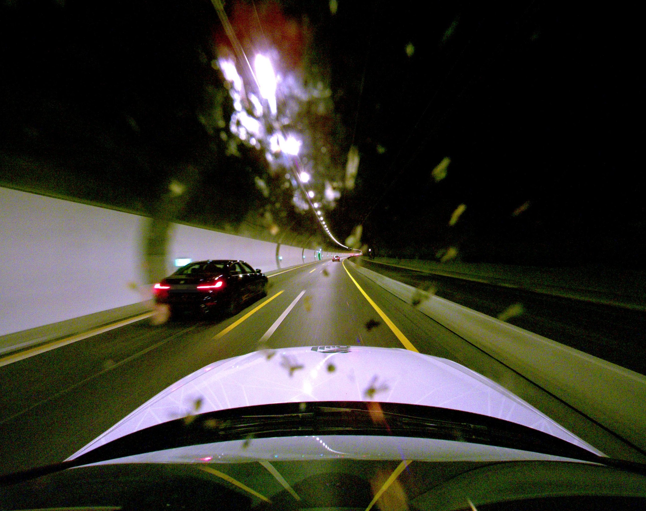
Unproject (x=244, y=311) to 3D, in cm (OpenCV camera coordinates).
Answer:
(-230, 158, 673)

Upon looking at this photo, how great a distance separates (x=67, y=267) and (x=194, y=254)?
5.82 m

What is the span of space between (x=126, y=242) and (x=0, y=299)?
11.2 feet

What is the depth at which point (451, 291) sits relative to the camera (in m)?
9.86

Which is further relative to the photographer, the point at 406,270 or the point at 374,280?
the point at 406,270

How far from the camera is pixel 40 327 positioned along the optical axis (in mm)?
5404

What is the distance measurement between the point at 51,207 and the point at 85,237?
3.75 feet

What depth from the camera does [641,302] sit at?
22.4 ft

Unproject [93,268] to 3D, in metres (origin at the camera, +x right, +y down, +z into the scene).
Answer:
(-6.84, 0.42, 7.05)

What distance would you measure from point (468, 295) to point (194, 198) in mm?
11941

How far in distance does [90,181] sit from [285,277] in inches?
487

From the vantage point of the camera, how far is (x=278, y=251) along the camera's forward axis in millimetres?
30131

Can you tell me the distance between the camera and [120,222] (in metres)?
7.79

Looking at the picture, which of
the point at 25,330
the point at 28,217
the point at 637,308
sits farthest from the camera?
the point at 637,308

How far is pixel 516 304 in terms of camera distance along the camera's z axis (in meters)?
7.13

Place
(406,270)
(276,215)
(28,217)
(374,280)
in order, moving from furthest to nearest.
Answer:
(406,270) → (276,215) → (374,280) → (28,217)

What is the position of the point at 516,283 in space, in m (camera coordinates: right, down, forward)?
(9.05, 1.38, 11.60)

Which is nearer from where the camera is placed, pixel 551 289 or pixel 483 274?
pixel 551 289

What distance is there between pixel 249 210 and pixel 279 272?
7.89m

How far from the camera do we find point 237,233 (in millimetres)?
16829

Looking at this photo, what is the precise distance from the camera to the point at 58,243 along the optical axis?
617 centimetres

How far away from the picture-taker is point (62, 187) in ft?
19.5

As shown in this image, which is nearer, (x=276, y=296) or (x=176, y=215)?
(x=276, y=296)
